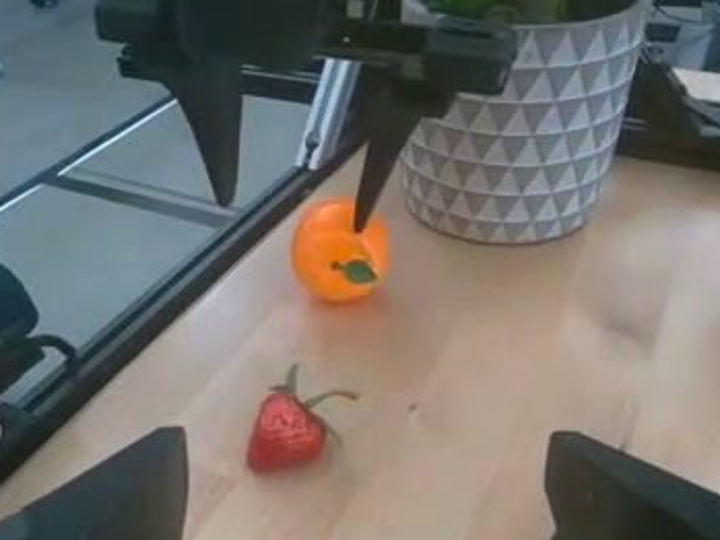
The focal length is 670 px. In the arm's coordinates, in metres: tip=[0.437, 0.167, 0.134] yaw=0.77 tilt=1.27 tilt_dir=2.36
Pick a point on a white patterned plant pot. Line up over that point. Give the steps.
White patterned plant pot: pixel (522, 110)
Spot straight below the gripper: below the picture
Offset right in the picture ≈ 0.102 m
Offset up in the picture ≈ 0.283 m
Picture right, in the arm's axes = (cos(yaw), sin(yaw)) = (cos(0.77), sin(0.77)) = (0.718, 0.696)
Picture up, in the arm's axes = (-sin(yaw), cos(yaw)) = (-0.696, 0.718)
Move = offset right · picture right + offset up · picture up = 0.102 · (0.718, 0.696) + 0.283 · (-0.696, 0.718) = (-0.124, 0.274) m
Goal = tip + move = (0.437, 0.167) + (-0.124, 0.274) = (0.313, 0.441) m
Length of the move = √((-0.124)² + 0.274²) = 0.301 m
Lined up before moving (within 0.02 m)? 0.301 ≥ 0.02, so no
